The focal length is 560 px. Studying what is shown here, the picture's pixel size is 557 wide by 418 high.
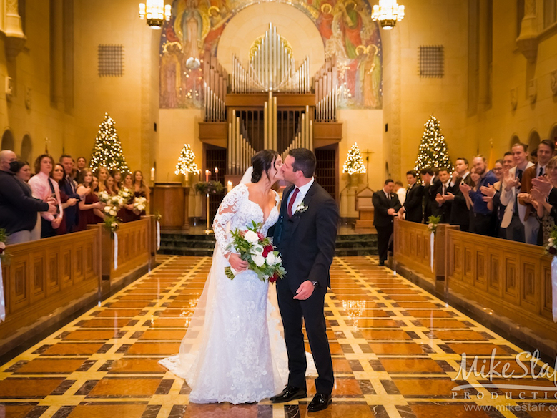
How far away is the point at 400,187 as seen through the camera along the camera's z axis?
43.8 ft

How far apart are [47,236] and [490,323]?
5434 millimetres

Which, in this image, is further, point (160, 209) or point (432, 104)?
point (432, 104)

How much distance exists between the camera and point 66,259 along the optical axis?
22.5 feet

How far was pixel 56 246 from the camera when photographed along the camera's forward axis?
648cm

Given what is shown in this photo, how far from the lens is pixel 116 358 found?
5054mm

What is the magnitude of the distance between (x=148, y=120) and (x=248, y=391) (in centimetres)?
1490

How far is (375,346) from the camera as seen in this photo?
18.0 ft

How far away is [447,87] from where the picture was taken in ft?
58.7

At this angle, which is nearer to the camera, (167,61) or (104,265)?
(104,265)

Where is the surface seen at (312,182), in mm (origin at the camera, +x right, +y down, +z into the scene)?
(236, -180, 3889)

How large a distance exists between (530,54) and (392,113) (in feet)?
17.2

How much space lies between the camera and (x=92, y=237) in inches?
312

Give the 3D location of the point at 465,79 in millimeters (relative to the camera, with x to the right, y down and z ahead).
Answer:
(5860, -4075, 17773)

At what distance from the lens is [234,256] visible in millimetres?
3810

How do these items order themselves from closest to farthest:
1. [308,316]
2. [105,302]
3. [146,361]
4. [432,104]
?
[308,316] → [146,361] → [105,302] → [432,104]

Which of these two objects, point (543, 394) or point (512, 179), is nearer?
point (543, 394)

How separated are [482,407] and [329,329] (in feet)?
8.08

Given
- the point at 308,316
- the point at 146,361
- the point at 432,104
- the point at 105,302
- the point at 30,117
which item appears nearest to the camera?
the point at 308,316

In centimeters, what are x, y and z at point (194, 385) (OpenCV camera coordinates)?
(-59, 125, 398)

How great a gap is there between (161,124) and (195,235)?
264 inches

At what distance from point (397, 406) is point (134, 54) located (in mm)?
16159

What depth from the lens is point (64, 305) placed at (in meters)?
6.72
